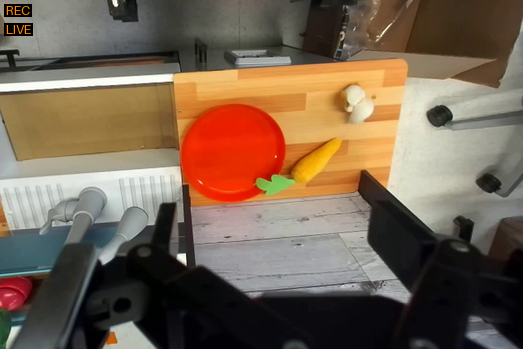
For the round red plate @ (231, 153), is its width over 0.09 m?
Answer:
yep
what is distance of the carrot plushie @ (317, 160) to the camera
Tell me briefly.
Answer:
About 0.641 m from the camera.
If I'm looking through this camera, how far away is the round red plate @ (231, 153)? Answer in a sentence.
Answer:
The round red plate @ (231, 153) sits about 0.637 m away.
